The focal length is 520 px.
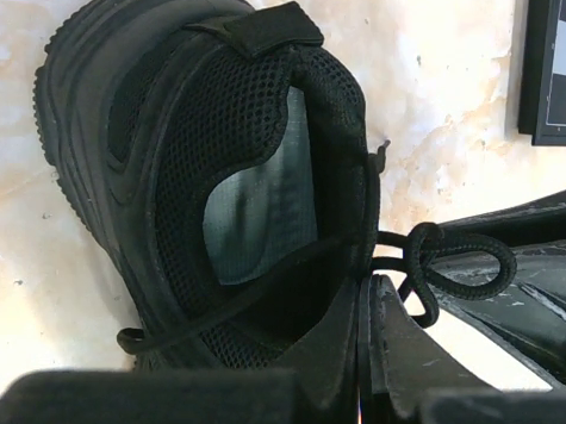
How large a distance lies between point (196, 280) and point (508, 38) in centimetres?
29.4

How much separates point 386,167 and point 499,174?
0.113 meters

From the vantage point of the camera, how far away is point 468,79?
32.1 cm

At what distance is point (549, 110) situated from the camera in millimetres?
344

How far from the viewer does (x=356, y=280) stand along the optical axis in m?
0.135

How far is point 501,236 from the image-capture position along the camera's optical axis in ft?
0.596

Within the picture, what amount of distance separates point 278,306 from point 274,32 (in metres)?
0.083

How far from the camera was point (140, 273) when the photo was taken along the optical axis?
0.509ft

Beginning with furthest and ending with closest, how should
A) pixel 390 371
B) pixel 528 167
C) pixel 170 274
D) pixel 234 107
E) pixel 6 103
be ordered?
pixel 528 167
pixel 6 103
pixel 170 274
pixel 234 107
pixel 390 371

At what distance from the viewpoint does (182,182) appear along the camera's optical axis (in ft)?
0.441

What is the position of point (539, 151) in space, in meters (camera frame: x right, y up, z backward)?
(0.200, 0.048, -0.378)

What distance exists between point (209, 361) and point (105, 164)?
0.219ft

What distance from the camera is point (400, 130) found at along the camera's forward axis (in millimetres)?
297

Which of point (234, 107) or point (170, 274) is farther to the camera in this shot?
point (170, 274)

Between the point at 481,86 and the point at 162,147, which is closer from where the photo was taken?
the point at 162,147

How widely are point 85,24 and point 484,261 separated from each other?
149mm

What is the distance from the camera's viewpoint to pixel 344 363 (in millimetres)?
82

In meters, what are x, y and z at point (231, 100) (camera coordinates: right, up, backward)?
(-0.011, 0.025, -0.122)

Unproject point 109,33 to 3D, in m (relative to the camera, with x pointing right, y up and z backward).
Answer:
(-0.051, 0.054, -0.166)

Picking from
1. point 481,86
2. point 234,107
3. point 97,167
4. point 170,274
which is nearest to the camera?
point 234,107

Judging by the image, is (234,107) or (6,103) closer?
(234,107)

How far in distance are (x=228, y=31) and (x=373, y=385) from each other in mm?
90

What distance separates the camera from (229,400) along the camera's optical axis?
0.110 feet
